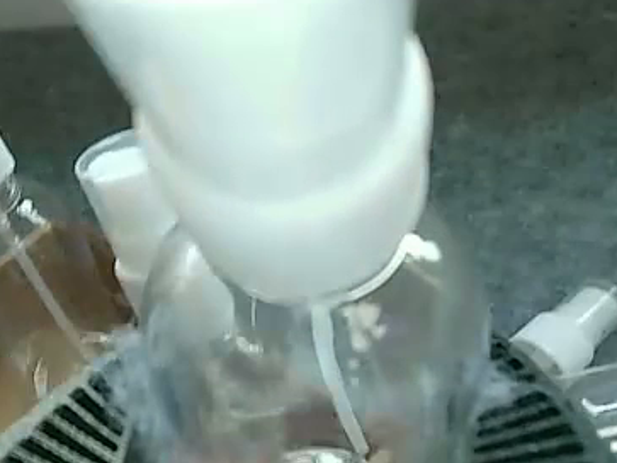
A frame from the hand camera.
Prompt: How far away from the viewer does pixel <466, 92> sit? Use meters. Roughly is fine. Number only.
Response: 0.36

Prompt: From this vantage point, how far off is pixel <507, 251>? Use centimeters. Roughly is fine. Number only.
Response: 30

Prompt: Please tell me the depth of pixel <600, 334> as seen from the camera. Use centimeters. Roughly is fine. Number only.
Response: 26

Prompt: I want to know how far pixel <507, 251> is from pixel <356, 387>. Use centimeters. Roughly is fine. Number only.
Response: 21

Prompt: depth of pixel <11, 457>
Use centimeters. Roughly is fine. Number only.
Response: 9

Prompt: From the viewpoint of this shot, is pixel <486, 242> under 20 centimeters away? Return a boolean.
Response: False

